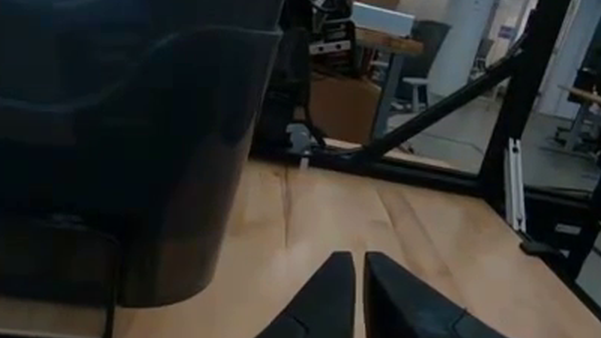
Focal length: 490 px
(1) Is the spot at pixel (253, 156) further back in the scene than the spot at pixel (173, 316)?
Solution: yes
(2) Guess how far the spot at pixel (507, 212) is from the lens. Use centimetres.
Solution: approx. 74.2 centimetres
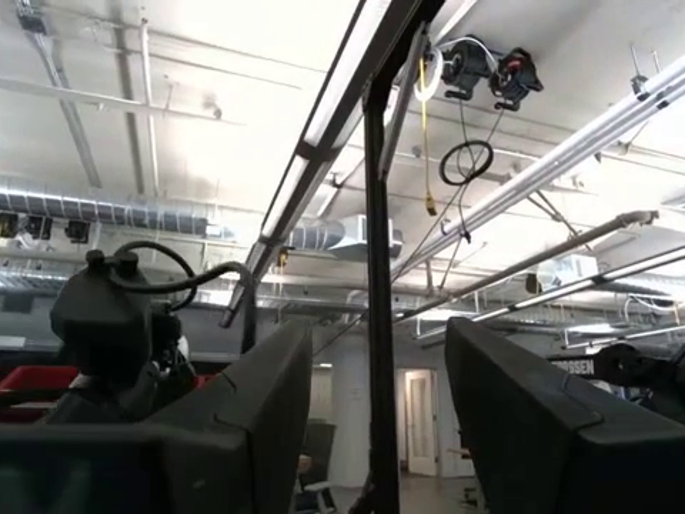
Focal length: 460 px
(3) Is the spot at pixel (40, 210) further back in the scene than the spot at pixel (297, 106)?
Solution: yes
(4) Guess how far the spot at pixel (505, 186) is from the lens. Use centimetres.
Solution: approx. 299.9 centimetres
